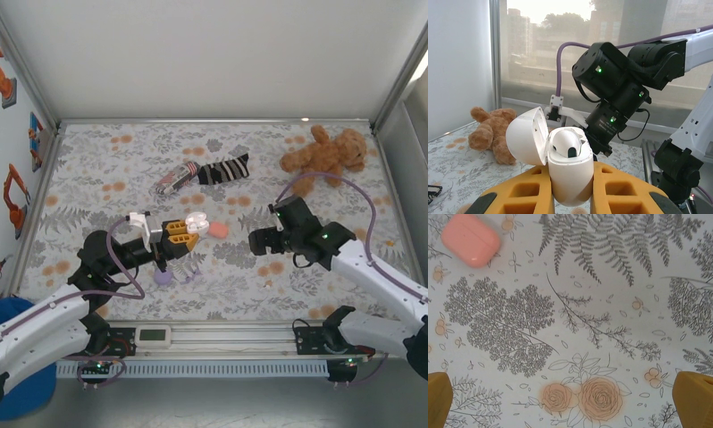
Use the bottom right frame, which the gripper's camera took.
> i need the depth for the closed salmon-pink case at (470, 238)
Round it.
~22 cm
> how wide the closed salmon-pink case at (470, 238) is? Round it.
~6 cm
